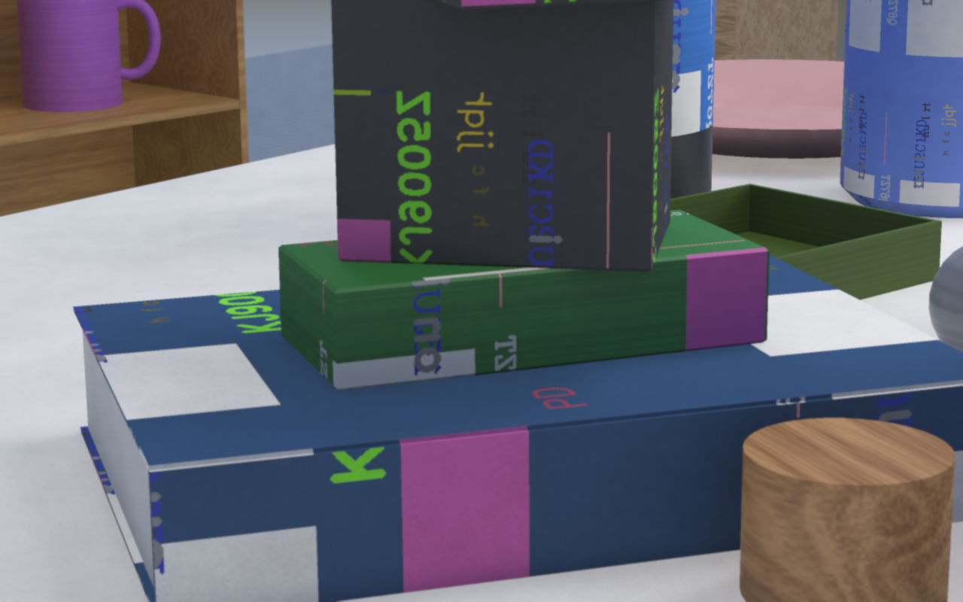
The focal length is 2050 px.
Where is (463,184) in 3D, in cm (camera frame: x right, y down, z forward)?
(-0.4, -2.7, 48.1)

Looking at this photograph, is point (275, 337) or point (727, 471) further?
point (275, 337)

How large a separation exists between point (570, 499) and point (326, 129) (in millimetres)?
4788

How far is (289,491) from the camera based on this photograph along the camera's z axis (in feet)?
1.42

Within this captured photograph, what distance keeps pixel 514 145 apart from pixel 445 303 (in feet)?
0.13

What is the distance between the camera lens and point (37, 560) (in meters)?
0.47

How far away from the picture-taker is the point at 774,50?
333.1cm

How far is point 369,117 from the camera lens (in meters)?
0.48

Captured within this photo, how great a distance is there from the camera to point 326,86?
591.4cm

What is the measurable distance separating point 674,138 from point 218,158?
1.19 m

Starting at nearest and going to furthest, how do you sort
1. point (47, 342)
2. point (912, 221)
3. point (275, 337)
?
point (275, 337)
point (47, 342)
point (912, 221)

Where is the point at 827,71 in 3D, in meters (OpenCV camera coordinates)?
(0.182, -0.121, 1.080)

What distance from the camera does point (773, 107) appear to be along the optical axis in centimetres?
104.8

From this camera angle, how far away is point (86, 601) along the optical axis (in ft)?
1.45

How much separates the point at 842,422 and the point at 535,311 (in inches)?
3.04

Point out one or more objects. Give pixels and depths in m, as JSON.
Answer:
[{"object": "box", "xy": [518, 310], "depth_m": 0.482}]

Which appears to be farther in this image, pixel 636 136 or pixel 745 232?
pixel 745 232

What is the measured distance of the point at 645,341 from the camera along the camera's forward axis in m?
0.50
